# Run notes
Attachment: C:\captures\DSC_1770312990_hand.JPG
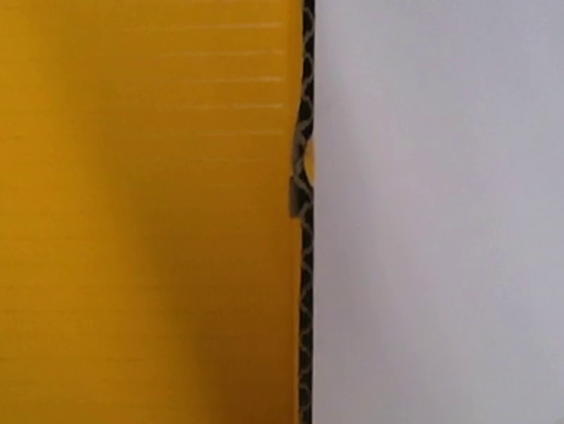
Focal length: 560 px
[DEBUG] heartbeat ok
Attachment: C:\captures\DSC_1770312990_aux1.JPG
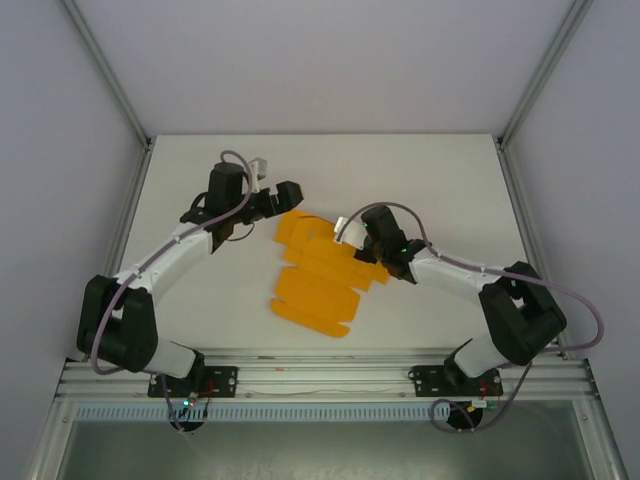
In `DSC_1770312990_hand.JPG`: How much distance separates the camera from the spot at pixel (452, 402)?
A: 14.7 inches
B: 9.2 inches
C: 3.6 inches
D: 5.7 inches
B
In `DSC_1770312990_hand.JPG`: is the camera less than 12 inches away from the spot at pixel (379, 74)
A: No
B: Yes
B
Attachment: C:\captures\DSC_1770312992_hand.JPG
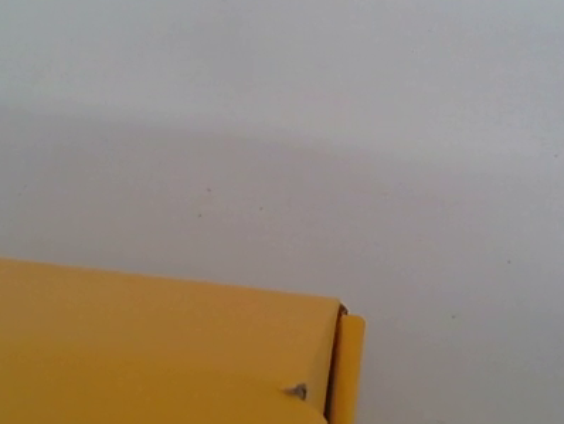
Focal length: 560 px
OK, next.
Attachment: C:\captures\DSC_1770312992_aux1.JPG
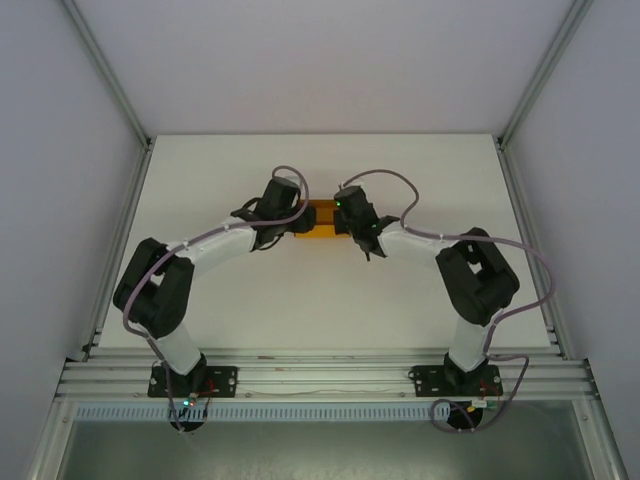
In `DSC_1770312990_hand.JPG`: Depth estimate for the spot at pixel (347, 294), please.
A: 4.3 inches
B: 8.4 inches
B
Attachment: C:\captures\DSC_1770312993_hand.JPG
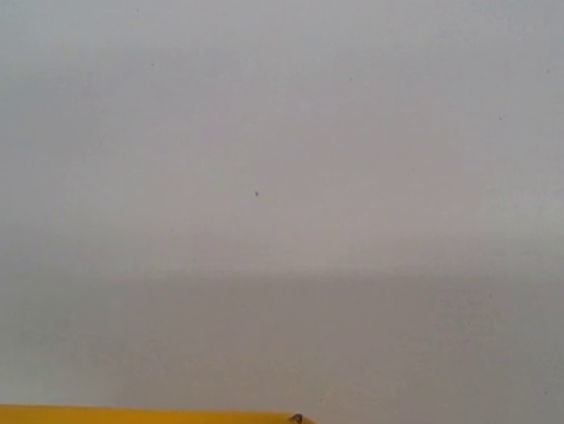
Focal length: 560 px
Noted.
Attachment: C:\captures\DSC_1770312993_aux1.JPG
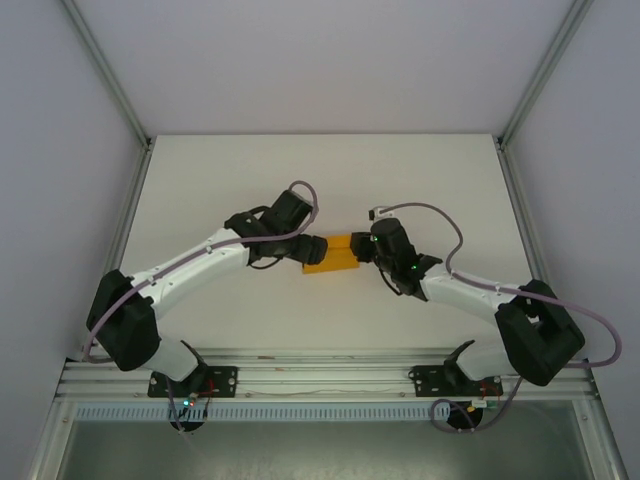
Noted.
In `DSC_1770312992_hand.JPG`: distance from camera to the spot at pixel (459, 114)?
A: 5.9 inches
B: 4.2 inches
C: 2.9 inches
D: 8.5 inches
D
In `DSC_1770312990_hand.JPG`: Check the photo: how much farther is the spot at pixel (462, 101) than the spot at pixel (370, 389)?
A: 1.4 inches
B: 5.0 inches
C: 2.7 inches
C
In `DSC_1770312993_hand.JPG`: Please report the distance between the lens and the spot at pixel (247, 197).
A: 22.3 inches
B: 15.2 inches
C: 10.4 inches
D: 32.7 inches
C
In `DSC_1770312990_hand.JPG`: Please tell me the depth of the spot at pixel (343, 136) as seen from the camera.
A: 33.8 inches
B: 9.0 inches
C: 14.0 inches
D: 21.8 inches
B
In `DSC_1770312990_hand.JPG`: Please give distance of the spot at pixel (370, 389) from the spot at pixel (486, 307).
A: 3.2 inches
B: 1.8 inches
A
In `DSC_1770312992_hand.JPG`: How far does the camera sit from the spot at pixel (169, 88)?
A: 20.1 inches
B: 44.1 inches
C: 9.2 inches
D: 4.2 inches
C
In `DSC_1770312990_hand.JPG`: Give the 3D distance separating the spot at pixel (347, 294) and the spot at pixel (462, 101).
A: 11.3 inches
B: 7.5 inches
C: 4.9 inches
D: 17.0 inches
C
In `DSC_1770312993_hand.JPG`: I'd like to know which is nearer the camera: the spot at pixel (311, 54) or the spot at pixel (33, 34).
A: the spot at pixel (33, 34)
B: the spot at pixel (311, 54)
B
